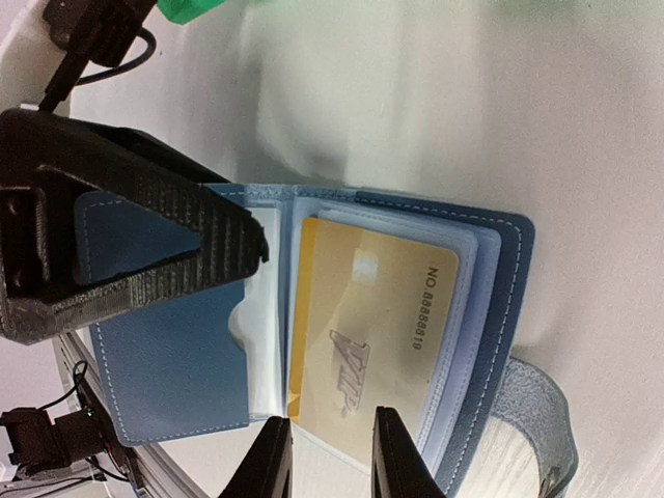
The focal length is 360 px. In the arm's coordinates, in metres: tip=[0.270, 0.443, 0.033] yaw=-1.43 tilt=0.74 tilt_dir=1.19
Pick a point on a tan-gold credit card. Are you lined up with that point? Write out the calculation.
Tan-gold credit card: at (375, 291)
Where the gripper would land, going straight down: (368, 397)
Offset right in the picture ≈ 0.002 m
Offset up in the picture ≈ 0.038 m
Picture right, in the arm's axes = (cos(yaw), sin(yaw)) = (cos(-1.43), sin(-1.43)) = (0.140, -0.990)
Picture up, in the arm's axes = (-sin(yaw), cos(yaw)) = (0.990, 0.140)
Move = offset right · picture right + offset up · picture up = 0.002 · (0.140, -0.990) + 0.038 · (0.990, 0.140) = (0.038, 0.003) m
New position = tip + move = (0.270, 0.443) + (0.038, 0.003) = (0.308, 0.446) m
Distance to move = √(0.038² + 0.003²) = 0.038 m
Lined up (within 0.02 m)? 0.038 ≥ 0.02, so no
